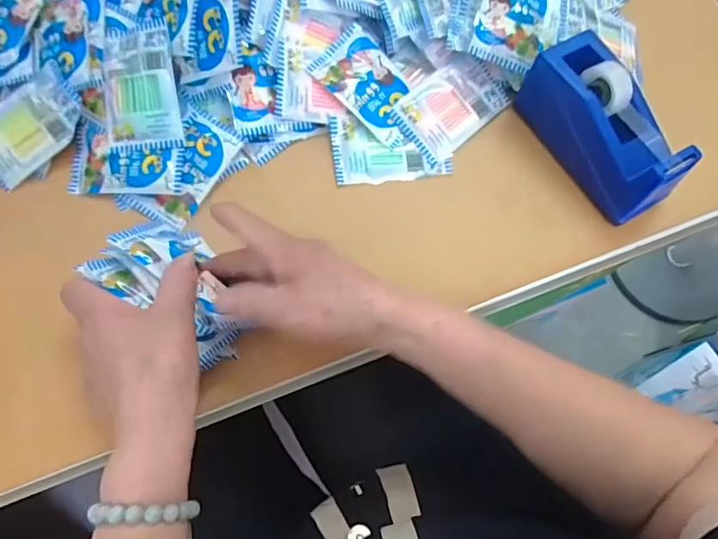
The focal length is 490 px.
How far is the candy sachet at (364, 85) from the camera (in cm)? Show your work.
Opposite edges: (315, 58), (403, 141)
Physical size ≈ 10.9 cm
Apparent size = √((403 − 315)² + (141 − 58)²) = 121 px
Distance from the camera = focal length × physical size / apparent size = 490 × 10.9 / 121 = 44.1 cm
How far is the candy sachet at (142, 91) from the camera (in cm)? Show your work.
Opposite edges: (135, 25), (148, 146)
Physical size ≈ 10.2 cm
Apparent size = √((148 − 135)² + (146 − 25)²) = 122 px
Distance from the camera = focal length × physical size / apparent size = 490 × 10.2 / 122 = 41.0 cm
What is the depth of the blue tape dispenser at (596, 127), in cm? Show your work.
Opposite edges: (537, 56), (665, 197)
Physical size ≈ 16.2 cm
Apparent size = √((665 − 537)² + (197 − 56)²) = 190 px
Distance from the camera = focal length × physical size / apparent size = 490 × 16.2 / 190 = 41.8 cm
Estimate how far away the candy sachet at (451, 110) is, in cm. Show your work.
Opposite edges: (409, 139), (491, 69)
Physical size ≈ 9.9 cm
Apparent size = √((491 − 409)² + (139 − 69)²) = 108 px
Distance from the camera = focal length × physical size / apparent size = 490 × 9.9 / 108 = 44.9 cm
